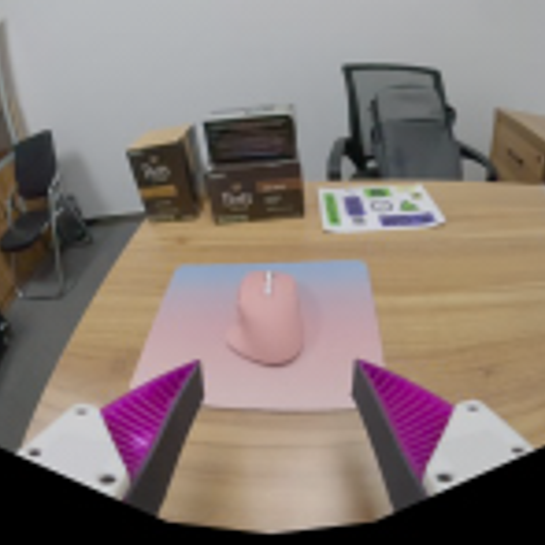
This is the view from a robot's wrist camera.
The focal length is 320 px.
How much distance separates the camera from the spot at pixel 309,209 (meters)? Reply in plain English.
Roughly 0.536 m from the viewpoint.
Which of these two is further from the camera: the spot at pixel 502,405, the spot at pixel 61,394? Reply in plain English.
It would be the spot at pixel 61,394.
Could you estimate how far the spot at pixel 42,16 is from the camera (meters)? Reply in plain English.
About 1.088 m.
